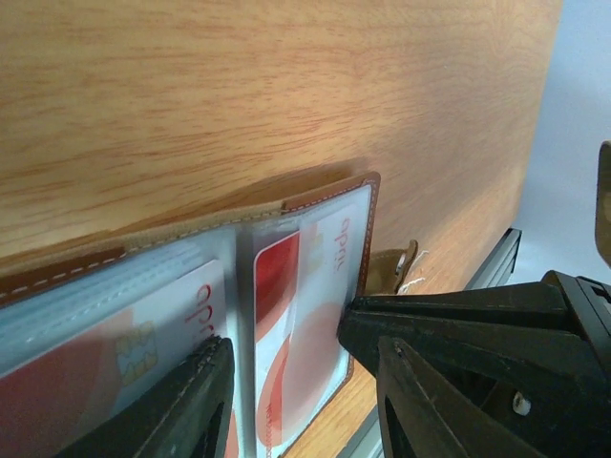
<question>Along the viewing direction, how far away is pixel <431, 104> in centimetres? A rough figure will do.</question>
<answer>19 centimetres</answer>
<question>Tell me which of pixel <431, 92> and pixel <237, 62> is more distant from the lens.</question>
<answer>pixel <431, 92></answer>
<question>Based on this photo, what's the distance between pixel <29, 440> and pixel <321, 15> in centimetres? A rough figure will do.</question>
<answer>12 centimetres</answer>
